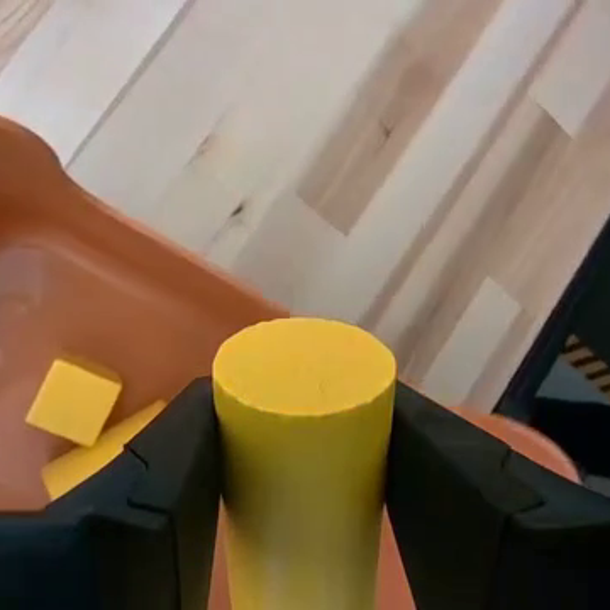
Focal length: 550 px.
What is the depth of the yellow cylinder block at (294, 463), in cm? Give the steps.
Physical size ≈ 2.5 cm
Endpoints: (226, 463), (385, 463)
Apparent size = 385 - 226 = 159 px
Distance = focal length · physical size / apparent size = 550 · 2.5 / 159 = 8.6 cm
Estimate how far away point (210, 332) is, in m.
0.270
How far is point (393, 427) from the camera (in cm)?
8.6
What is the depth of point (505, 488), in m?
0.063
